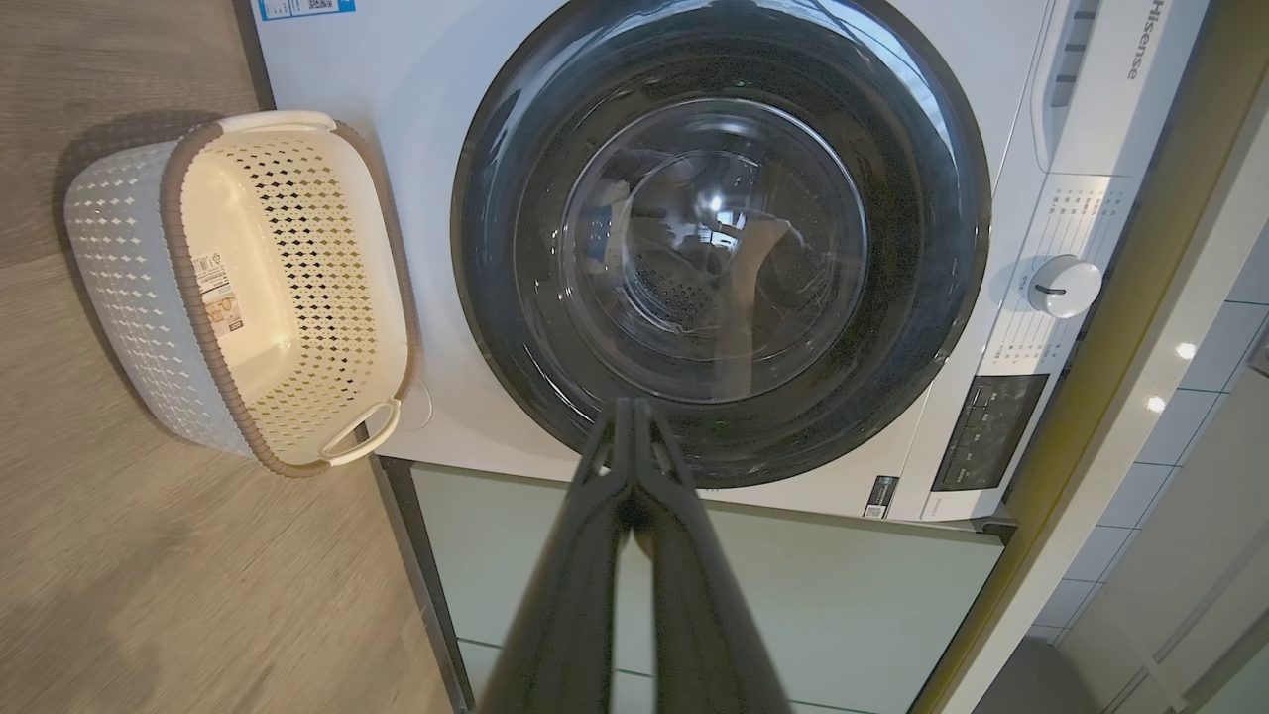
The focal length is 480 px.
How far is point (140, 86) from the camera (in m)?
0.377
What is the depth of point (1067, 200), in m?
0.390
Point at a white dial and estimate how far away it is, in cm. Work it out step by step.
Location: (1064, 286)
Edges: (1033, 274), (1096, 298)
Apparent size = √((1096 - 1033)² + (298 - 274)²) = 67 px
True size ≈ 5.6 cm
Depth = focal length · true size / apparent size = 480 · 5.6 / 67 = 40.1 cm
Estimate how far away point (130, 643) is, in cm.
38.8
